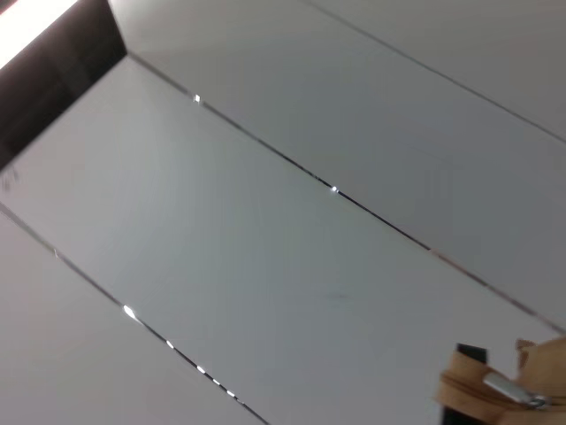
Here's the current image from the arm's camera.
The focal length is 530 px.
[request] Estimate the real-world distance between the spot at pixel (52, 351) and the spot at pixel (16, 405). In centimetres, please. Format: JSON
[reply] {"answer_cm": 9.8}
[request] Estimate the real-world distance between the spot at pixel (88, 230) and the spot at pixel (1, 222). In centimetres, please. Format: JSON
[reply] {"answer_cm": 17.5}
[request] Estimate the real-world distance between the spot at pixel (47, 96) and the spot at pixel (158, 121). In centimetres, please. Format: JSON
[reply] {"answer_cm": 231.3}
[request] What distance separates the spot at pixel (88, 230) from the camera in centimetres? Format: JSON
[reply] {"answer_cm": 101.7}
